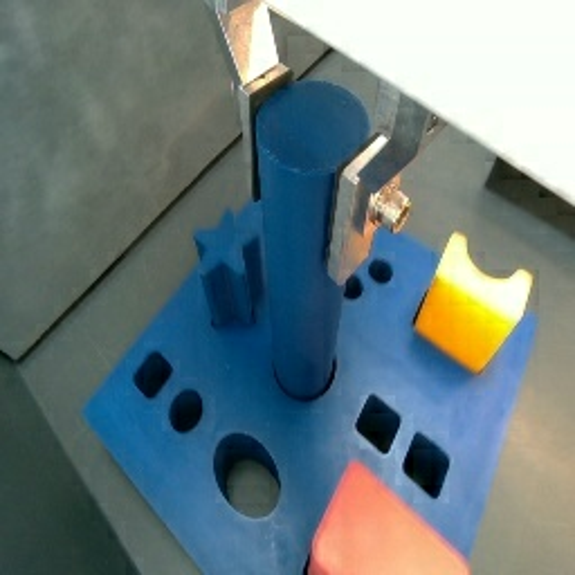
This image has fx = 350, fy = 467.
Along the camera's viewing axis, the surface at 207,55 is 40 cm out.
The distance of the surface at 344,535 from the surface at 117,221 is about 32 cm.
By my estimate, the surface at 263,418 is 23 cm from the camera.
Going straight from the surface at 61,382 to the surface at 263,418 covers 19 cm.
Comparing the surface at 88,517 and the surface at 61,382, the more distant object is the surface at 61,382.
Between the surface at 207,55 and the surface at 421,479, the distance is 38 cm.
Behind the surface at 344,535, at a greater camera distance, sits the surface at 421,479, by 15 cm.
